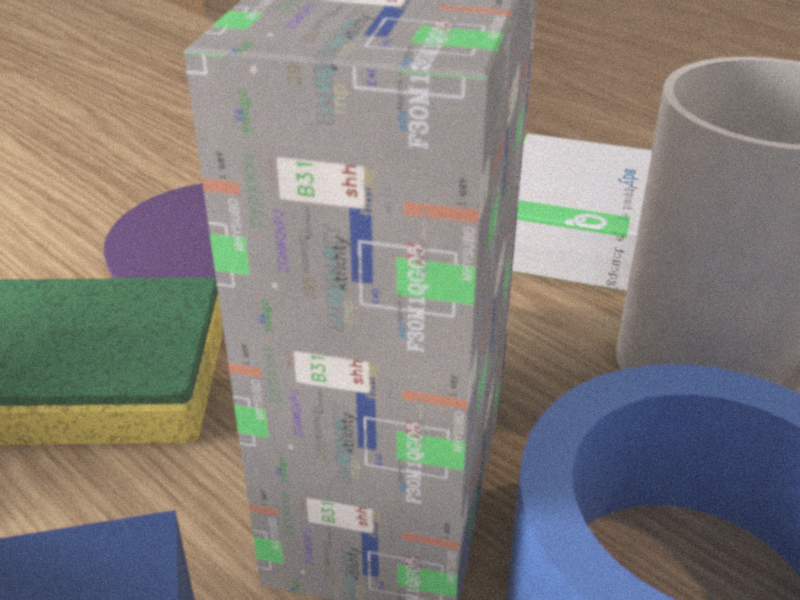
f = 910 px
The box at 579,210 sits 0.39m from the camera.
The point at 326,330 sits 0.21m from the camera.
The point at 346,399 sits 0.22m from the camera.
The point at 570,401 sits 0.26m from the camera.
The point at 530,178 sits 0.41m from the camera.
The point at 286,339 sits 0.21m from the camera.
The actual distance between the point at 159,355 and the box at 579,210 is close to 0.19m.
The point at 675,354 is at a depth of 0.32m.
